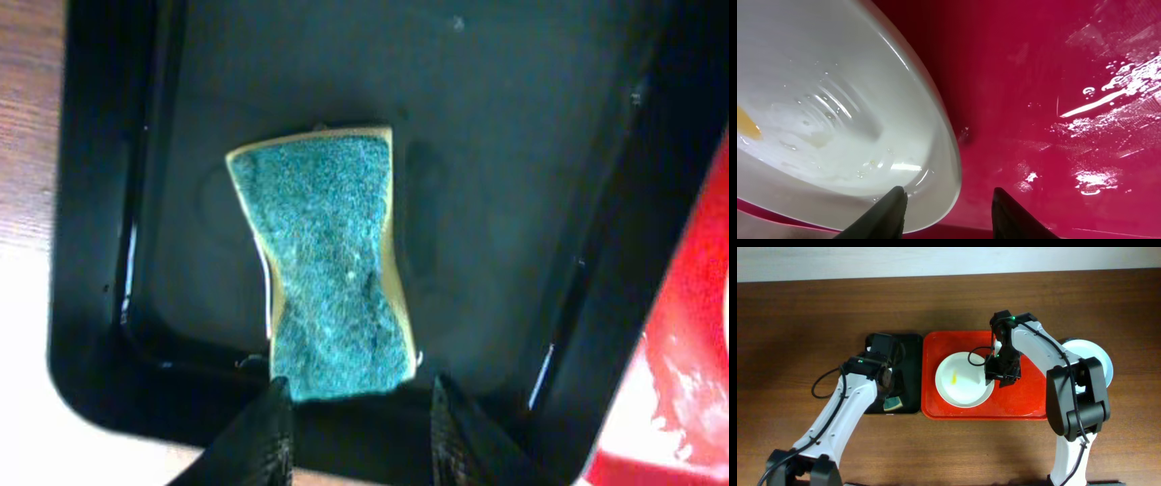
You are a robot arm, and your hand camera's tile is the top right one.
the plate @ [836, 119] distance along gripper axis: 2.4 centimeters
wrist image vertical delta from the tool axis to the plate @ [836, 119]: up 2.6 centimeters
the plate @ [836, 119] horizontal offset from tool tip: left 5.5 centimeters
